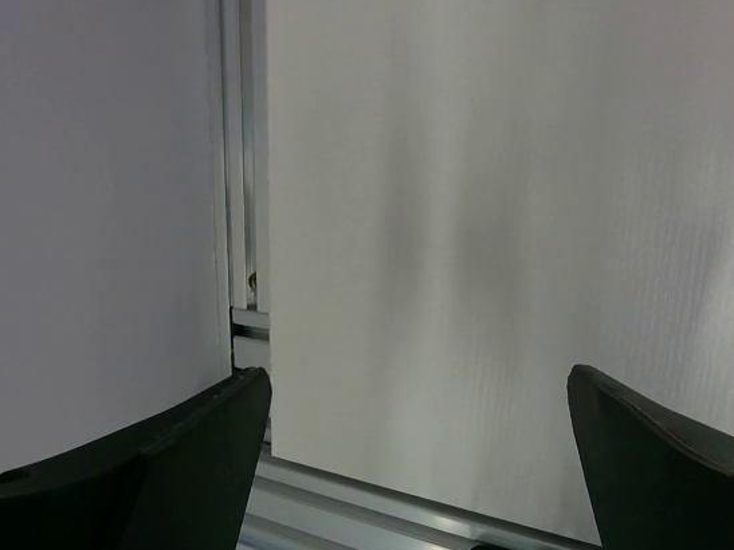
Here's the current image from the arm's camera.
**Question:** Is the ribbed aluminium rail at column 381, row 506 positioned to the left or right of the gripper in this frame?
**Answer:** Left, I think.

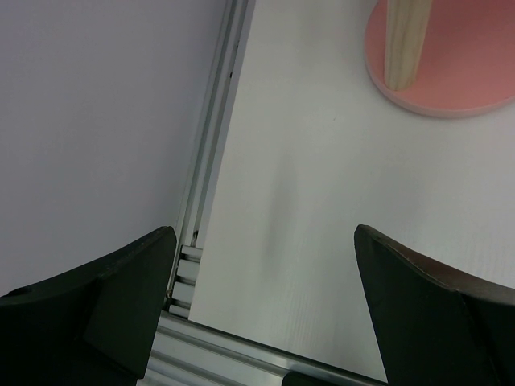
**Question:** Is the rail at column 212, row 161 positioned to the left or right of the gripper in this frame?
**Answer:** Left, I think.

